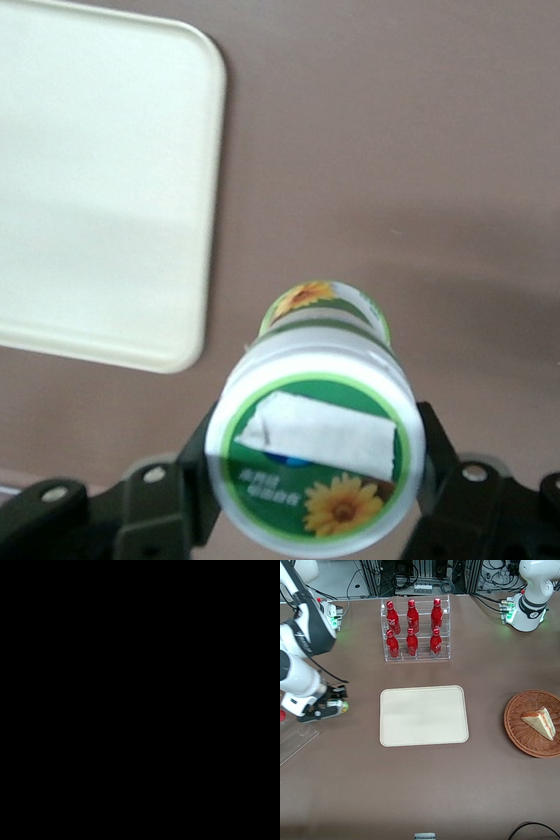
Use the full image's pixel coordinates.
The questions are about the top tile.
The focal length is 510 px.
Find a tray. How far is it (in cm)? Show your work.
Pixel: (62, 152)
Endpoints: (50, 353), (79, 4)
Size in pixels = sqrt((79 - 50)^2 + (353 - 4)^2) = 350 px
Real size ≈ 27.4 cm
Distance from the camera = focal length * real size / size in pixels = 510 * 27.4 / 350 = 39.9 cm
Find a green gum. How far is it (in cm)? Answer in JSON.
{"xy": [315, 456], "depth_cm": 12.2}
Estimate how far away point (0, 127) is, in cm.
37.2
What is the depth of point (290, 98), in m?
0.359
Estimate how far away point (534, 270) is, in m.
0.387
